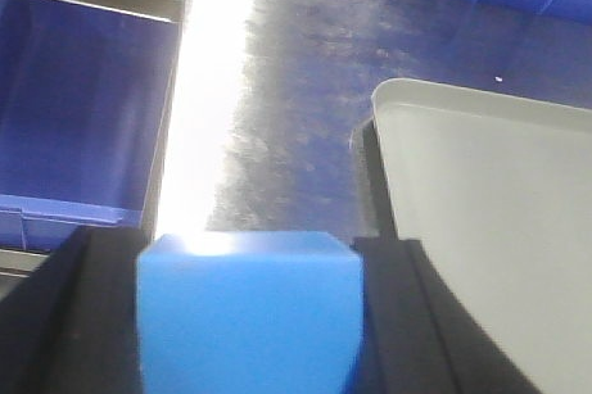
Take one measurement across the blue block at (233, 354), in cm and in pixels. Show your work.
Real size ≈ 3.2 cm
Opposite edges: (140, 354), (357, 354)
Apparent size = 357 - 140 = 217 px
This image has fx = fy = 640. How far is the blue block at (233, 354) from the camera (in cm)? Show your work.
Depth = focal length · real size / apparent size = 640 · 3.2 / 217 = 9.4 cm
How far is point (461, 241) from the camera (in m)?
0.37
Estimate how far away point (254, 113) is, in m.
0.41
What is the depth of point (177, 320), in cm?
9.3
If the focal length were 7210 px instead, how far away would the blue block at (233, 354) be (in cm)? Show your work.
Depth = focal length · real size / apparent size = 7210 · 3.2 / 217 = 106.3 cm
